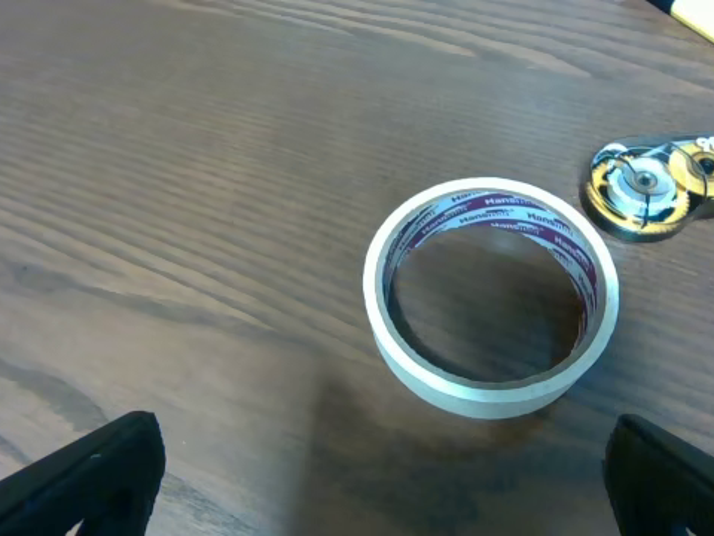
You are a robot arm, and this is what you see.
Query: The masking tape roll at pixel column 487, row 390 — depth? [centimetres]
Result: 15.2 cm
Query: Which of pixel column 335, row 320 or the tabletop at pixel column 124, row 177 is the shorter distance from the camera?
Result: pixel column 335, row 320
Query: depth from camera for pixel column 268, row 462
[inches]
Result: 6.9 in
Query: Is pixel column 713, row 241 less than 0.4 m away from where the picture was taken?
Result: yes
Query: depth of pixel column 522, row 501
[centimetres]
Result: 15.7 cm
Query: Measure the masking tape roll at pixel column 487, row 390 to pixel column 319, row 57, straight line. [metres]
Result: 0.213 m
